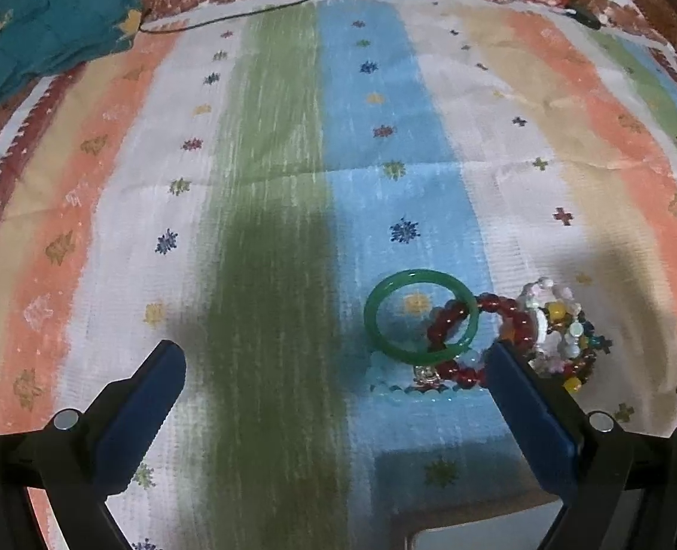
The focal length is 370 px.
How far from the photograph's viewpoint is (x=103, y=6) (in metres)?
0.446

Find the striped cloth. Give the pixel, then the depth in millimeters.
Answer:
[270,159], 312 millimeters

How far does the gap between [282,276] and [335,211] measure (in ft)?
0.224

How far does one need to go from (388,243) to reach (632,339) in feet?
0.711

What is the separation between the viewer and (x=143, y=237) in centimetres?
27.3

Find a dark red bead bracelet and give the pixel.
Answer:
(515,322)

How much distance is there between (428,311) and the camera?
0.246m

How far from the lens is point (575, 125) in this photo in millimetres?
327

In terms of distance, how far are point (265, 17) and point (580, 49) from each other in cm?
51.4

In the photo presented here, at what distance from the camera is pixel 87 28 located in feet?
1.429

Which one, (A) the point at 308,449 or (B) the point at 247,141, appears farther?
(B) the point at 247,141

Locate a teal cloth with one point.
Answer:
(54, 9)

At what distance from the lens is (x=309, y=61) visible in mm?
386

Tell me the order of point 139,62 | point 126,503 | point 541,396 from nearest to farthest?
point 541,396, point 126,503, point 139,62

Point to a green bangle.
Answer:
[417,274]

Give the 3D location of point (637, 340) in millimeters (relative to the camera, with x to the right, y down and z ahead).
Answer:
(238, 59, 219)

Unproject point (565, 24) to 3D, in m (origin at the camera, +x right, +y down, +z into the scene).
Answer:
(0.427, -0.451, 0.464)

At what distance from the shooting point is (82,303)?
0.808 ft

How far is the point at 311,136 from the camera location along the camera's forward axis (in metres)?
0.326

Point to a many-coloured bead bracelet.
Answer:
[570, 347]

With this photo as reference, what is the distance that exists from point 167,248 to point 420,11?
0.507 metres

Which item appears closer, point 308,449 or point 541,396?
point 541,396
